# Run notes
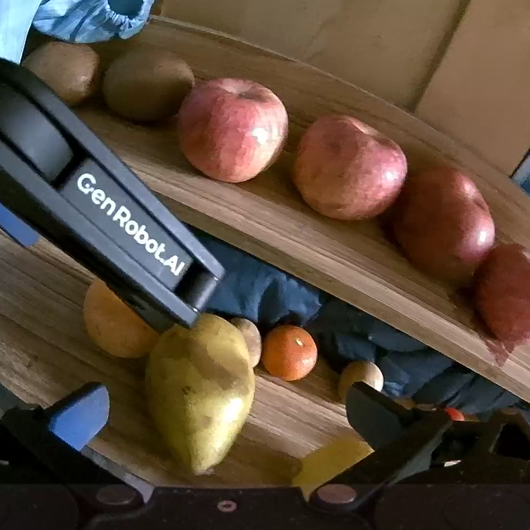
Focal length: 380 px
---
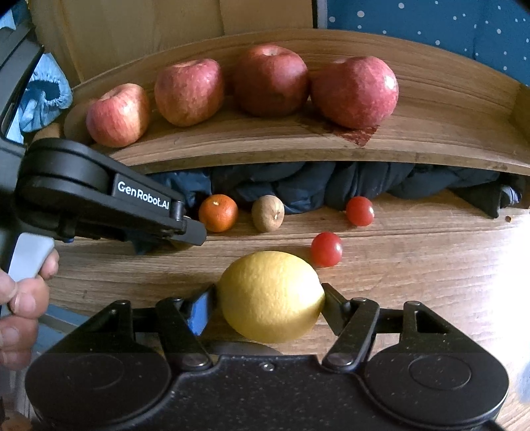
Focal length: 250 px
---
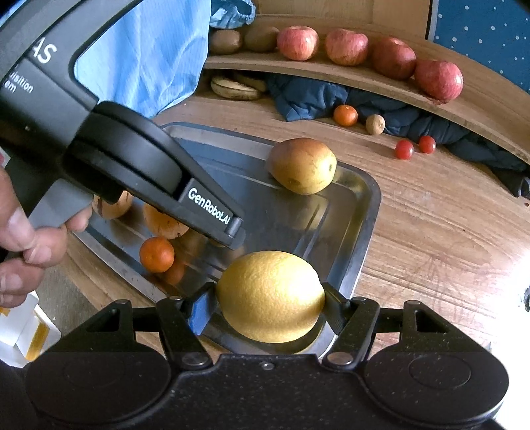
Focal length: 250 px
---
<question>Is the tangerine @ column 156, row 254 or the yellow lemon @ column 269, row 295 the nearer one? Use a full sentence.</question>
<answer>Looking at the tangerine @ column 156, row 254 and the yellow lemon @ column 269, row 295, what sits nearer the lens is the yellow lemon.</answer>
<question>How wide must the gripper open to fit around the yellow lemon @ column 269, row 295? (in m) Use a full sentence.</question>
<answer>From the image, the width of the yellow lemon @ column 269, row 295 is estimated at 0.051 meters.</answer>
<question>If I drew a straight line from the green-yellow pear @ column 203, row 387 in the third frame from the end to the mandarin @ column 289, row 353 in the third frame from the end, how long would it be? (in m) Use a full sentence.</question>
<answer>The straight-line distance between the green-yellow pear @ column 203, row 387 in the third frame from the end and the mandarin @ column 289, row 353 in the third frame from the end is 0.073 meters.</answer>
